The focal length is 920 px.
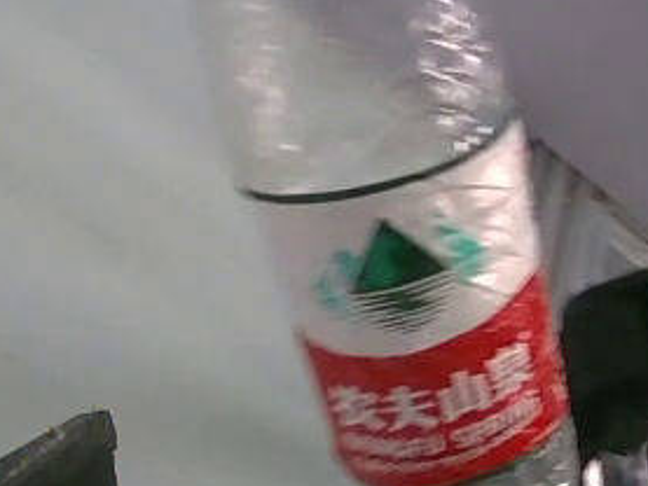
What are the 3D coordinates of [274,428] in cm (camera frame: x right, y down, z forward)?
(-2.7, 10.4, 50.7)

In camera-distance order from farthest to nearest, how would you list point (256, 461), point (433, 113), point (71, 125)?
point (71, 125), point (256, 461), point (433, 113)

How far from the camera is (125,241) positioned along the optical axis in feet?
1.725

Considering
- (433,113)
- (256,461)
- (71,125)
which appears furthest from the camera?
(71,125)

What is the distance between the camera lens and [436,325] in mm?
197

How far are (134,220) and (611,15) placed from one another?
42.0 cm

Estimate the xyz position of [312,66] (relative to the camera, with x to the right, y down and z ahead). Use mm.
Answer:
(-2, -35, 187)

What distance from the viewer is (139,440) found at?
1.515 feet

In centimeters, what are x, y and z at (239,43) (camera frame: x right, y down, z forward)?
(-1.7, -4.0, 18.9)

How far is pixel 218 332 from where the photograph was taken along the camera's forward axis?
52.3 cm

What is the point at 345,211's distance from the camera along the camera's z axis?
191 millimetres

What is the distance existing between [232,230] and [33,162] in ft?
0.396

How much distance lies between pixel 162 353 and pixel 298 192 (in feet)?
1.054

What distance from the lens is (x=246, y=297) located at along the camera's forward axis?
54.7cm

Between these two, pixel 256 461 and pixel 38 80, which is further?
pixel 38 80

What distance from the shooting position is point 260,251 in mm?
574

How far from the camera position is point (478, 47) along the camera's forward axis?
19.1 centimetres

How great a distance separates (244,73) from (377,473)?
10.1cm

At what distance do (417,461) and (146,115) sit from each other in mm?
415

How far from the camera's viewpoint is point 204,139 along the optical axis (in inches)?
23.71

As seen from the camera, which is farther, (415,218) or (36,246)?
(36,246)

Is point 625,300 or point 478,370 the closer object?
point 478,370

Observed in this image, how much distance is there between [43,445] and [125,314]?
1.240 ft
